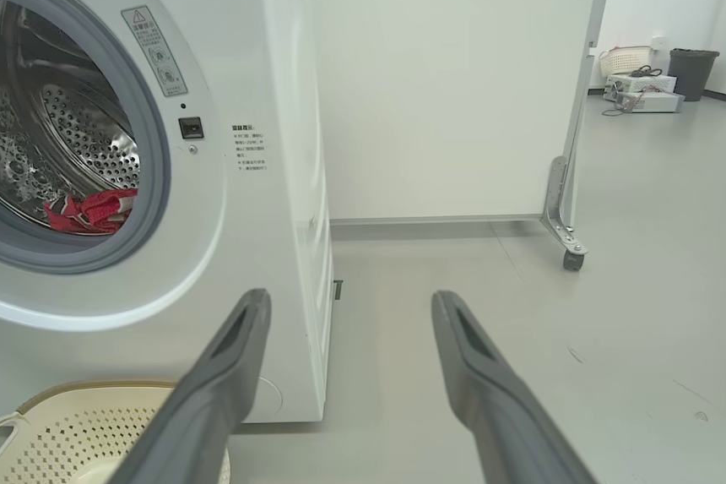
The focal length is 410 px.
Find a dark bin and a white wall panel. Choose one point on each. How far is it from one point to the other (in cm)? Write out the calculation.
Dark bin: pixel (692, 71), depth: about 315.0 cm
White wall panel: pixel (453, 87), depth: about 98.0 cm
Difference in the image plane: about 290.0 cm
Depth difference = 315.0 - 98.0 = 217.0 cm
Distance = sqrt(difference in the image plane^2 + depth difference^2) = sqrt(290.0^2 + 217.0^2) = 362.2 cm
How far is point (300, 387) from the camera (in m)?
0.591
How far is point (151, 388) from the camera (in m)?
0.564
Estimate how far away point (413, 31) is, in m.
0.918
